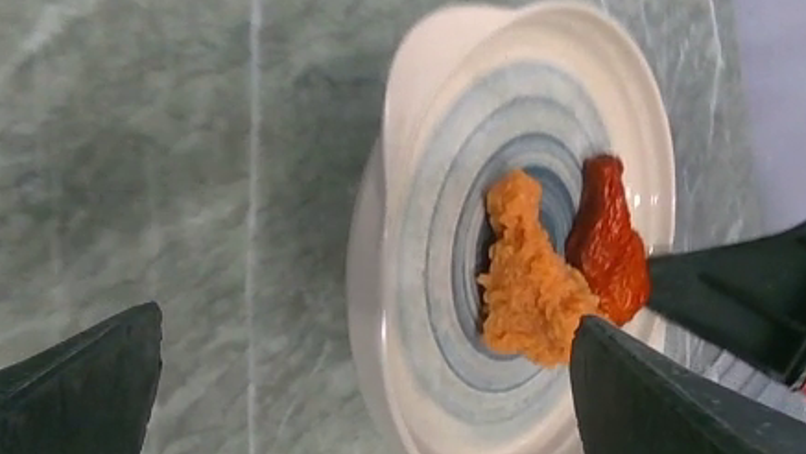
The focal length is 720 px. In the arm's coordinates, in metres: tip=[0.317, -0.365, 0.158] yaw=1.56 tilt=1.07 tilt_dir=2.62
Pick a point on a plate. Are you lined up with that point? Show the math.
Plate: pixel (432, 347)
Where the gripper would land, going straight down: (111, 284)
Gap right in the picture ≈ 0.084 m
Gap up in the picture ≈ -0.021 m
Picture right, in the arm's axes = (cos(yaw), sin(yaw)) = (cos(1.56), sin(1.56)) = (0.011, 1.000)
Picture up, in the arm's axes = (-sin(yaw), cos(yaw)) = (-1.000, 0.011)
Move = gap right × picture right + gap up × picture up = 0.084 × (0.011, 1.000) + (-0.021) × (-1.000, 0.011) = (0.022, 0.084) m
Target = tip + move = (0.317, -0.365) + (0.022, 0.084) = (0.339, -0.281) m
Length of the move = √(0.022² + 0.084²) = 0.087 m
Lined up (within 0.02 m)? 0.087 ≥ 0.02, so no
